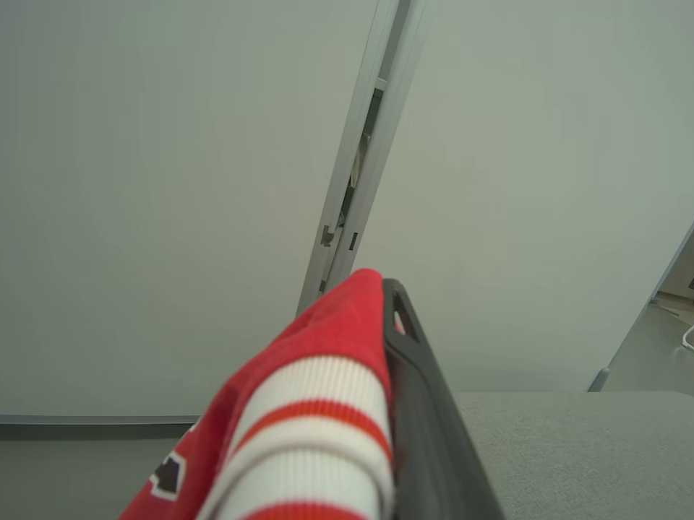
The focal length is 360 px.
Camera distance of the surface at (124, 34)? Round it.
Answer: Its depth is about 45 centimetres.
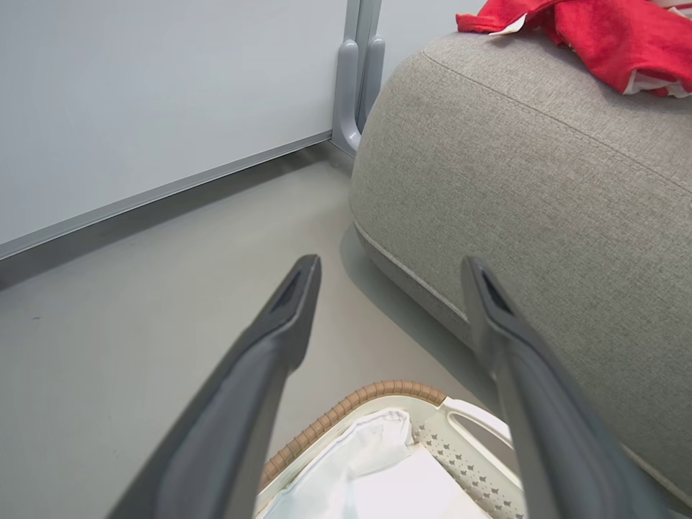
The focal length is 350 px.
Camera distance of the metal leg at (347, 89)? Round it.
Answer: Its depth is about 61 centimetres.
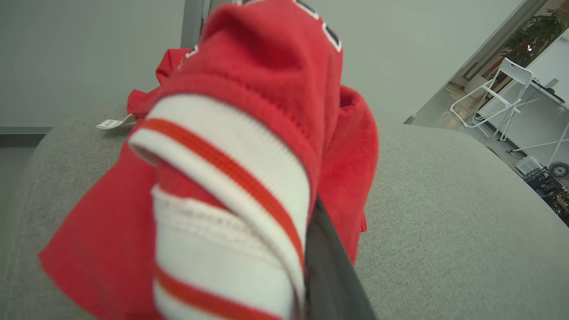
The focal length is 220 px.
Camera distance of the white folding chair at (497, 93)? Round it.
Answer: Its depth is about 239 centimetres.
